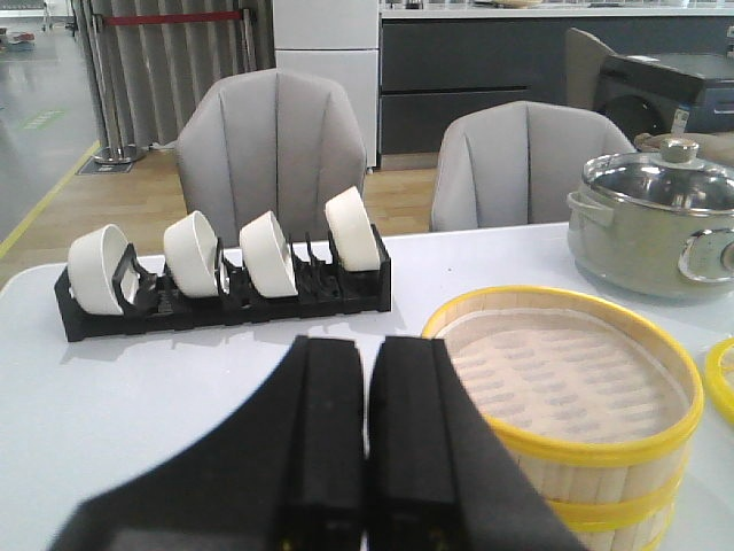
depth from camera for pixel (x=460, y=466)
7.6 cm

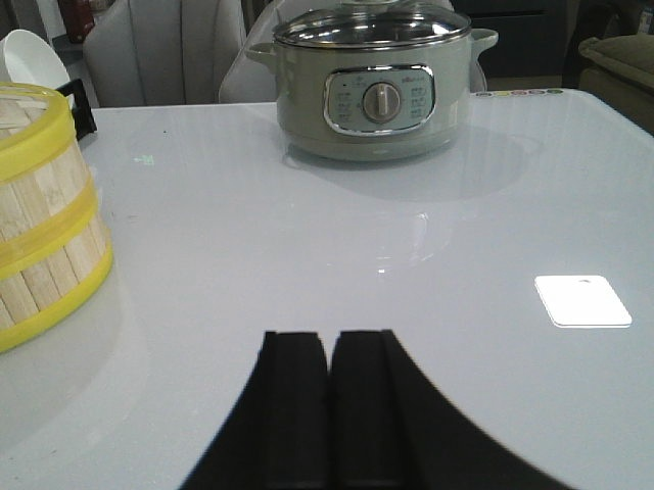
depth from camera for pixel (x=439, y=319)
36.7 cm

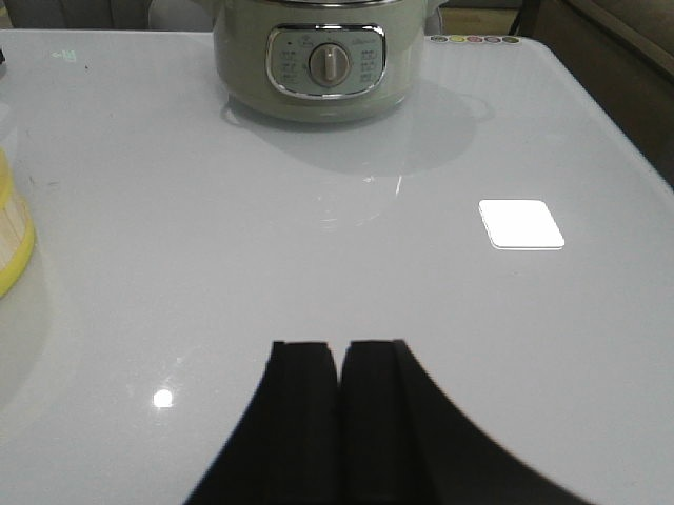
depth from camera for pixel (x=17, y=375)
34.3 cm

